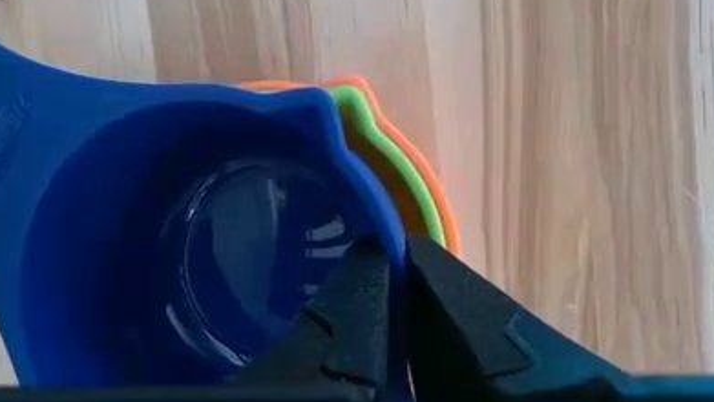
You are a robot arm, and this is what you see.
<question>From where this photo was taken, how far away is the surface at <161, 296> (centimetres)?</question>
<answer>13.6cm</answer>
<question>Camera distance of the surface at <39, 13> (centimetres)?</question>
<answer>19.2cm</answer>
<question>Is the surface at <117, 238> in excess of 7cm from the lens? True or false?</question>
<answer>true</answer>
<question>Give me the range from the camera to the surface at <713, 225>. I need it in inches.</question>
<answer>7.2in</answer>
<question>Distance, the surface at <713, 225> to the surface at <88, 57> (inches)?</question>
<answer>8.2in</answer>
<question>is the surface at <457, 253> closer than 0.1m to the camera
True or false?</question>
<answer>false</answer>
